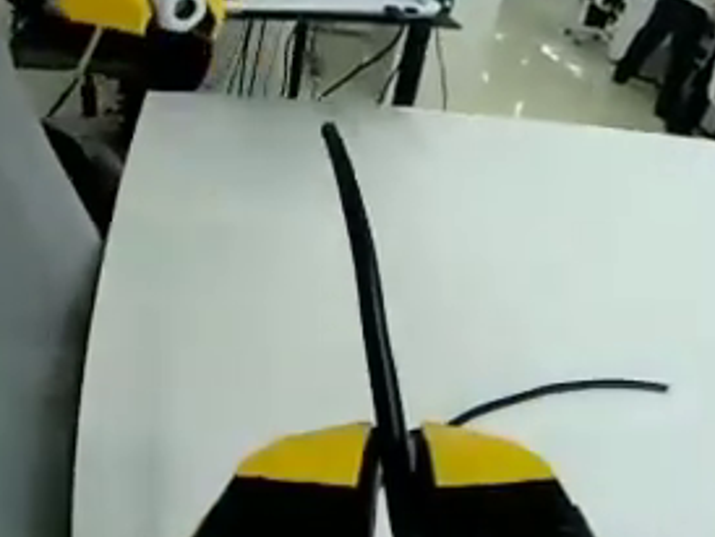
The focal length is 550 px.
point <671, 387> distance from viewpoint: 39 centimetres
point <627, 136> z distance from camera: 78 centimetres
point <293, 108> depth (from camera): 64 centimetres
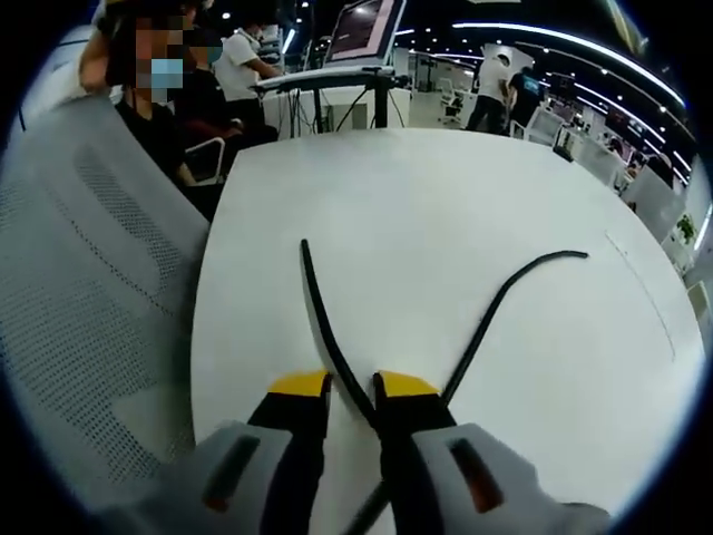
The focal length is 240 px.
point <429, 371> distance from viewpoint: 12 centimetres
point <218, 419> z distance from camera: 10 centimetres
point <382, 125> depth (from camera): 56 centimetres
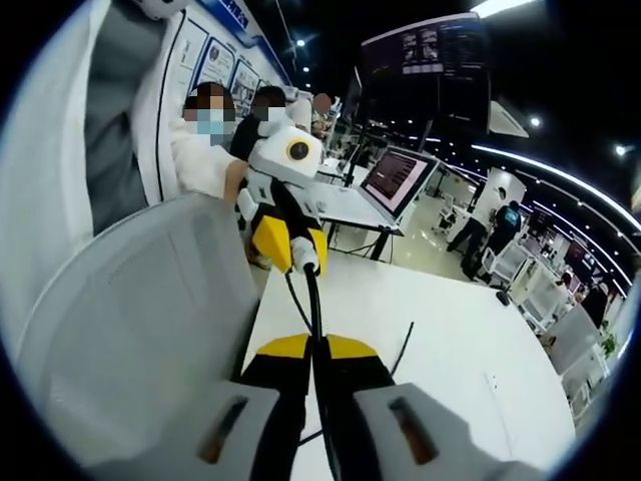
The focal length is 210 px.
point <477, 210> distance from viewpoint: 272 centimetres
point <233, 389> z distance from camera: 5 centimetres
point <446, 182> depth (from camera): 454 centimetres
